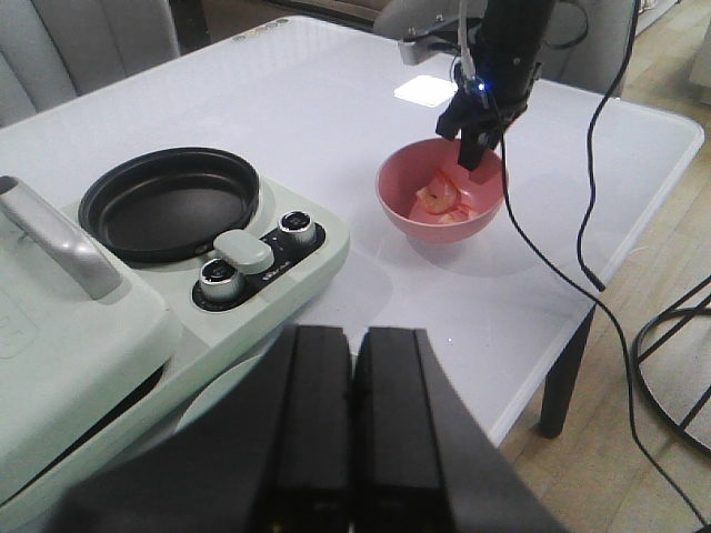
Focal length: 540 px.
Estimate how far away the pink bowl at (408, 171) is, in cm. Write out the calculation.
Physical size ≈ 13.0 cm
Edge pixels: (377, 189), (502, 189)
Size in the image = 502 - 377 = 125 px
Distance = focal length · physical size / size in the image = 540 · 13.0 / 125 = 56.2 cm
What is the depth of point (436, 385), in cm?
9.3
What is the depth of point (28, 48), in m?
1.188
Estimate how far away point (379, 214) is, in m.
0.617
